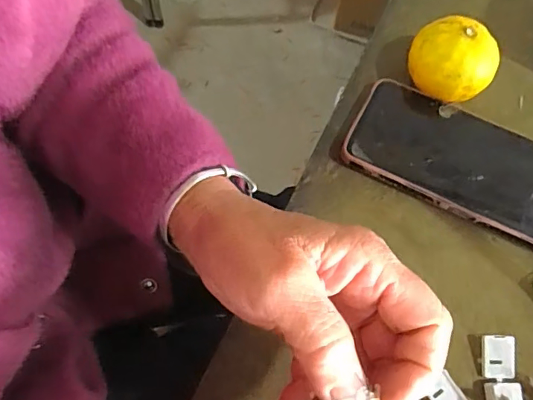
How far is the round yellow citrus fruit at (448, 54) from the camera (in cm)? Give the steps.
Opposite edges: (406, 59), (500, 59)
Actual size ≈ 7.0 cm
Apparent size = 500 - 406 = 94 px
Focal length ≈ 490 px
Depth = focal length * actual size / apparent size = 490 * 7.0 / 94 = 36.5 cm
